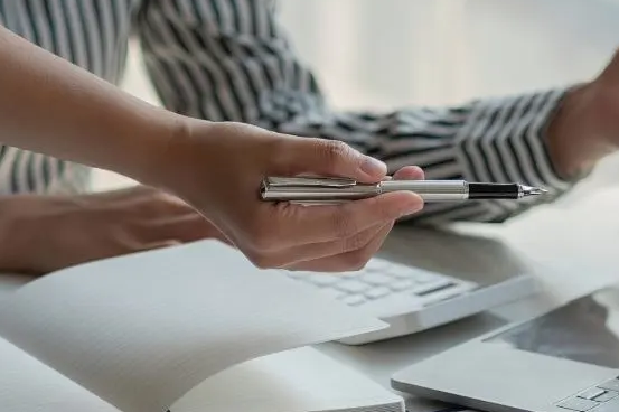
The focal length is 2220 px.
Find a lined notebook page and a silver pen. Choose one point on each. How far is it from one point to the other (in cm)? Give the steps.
Lined notebook page: pixel (165, 321), depth ≈ 116.4 cm
Silver pen: pixel (386, 186), depth ≈ 109.3 cm
Offset across the image ≈ 13.3 cm
Depth offset = 116.4 - 109.3 = 7.1 cm
Distance = sqrt(offset across the image^2 + depth offset^2) = sqrt(13.3^2 + 7.1^2) = 15.1 cm
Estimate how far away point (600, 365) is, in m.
1.184
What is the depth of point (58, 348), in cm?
116.9
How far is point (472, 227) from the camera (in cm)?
157.8
